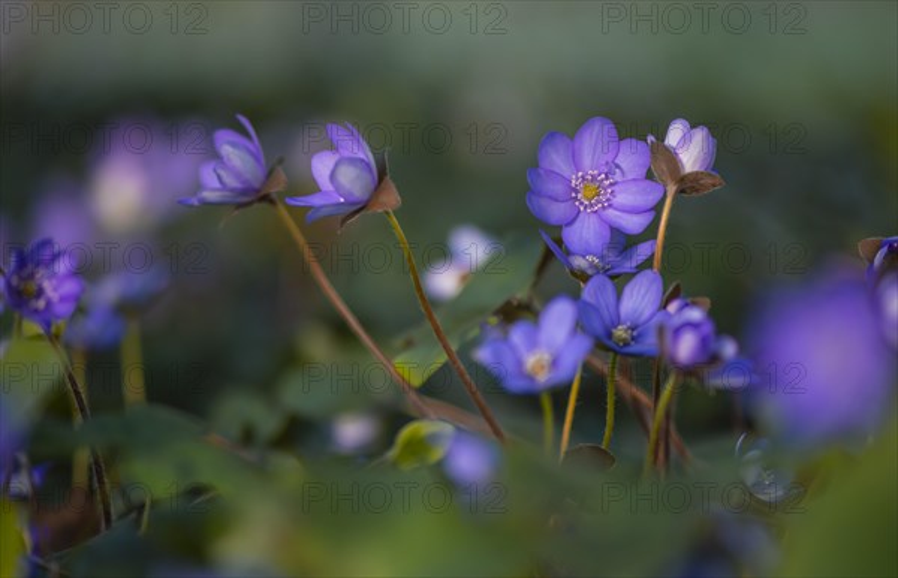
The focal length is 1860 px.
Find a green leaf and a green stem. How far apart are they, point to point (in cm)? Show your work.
Green leaf: at (472, 307), depth ~ 40.0 cm
Green stem: at (442, 334), depth ~ 35.0 cm
Gap across the image ~ 0.8 cm
Depth gap = 40.0 - 35.0 = 5.0 cm
Distance = sqrt(gap across the image**2 + depth gap**2) = sqrt(0.8**2 + 5.0**2) = 5.1 cm
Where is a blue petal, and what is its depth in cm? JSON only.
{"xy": [641, 298], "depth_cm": 33.7}
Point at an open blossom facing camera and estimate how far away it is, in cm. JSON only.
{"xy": [593, 186], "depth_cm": 36.5}
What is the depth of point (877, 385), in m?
0.314
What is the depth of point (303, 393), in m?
0.452
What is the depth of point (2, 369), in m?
0.355
